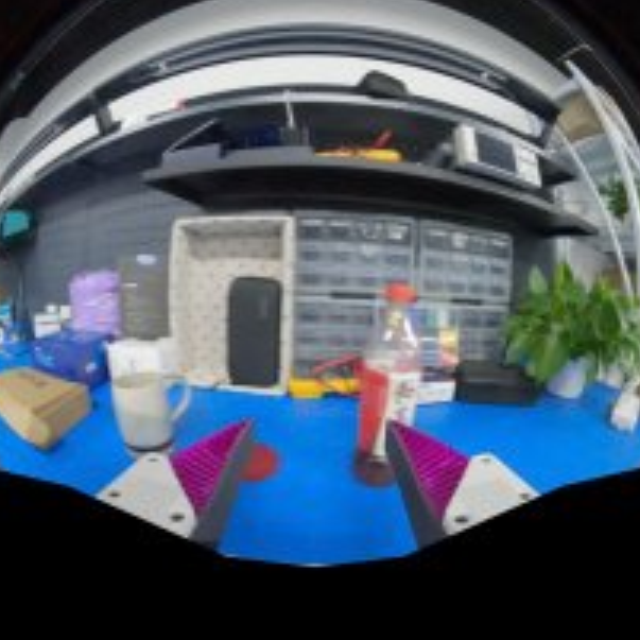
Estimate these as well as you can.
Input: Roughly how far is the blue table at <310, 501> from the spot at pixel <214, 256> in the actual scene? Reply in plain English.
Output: Straight line: 20.2 inches.
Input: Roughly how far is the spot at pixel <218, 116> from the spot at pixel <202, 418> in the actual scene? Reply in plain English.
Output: Straight line: 27.2 inches.
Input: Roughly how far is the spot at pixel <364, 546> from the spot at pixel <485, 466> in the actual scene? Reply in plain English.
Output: Straight line: 7.5 inches.
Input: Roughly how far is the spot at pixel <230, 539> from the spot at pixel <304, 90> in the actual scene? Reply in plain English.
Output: Straight line: 35.6 inches.
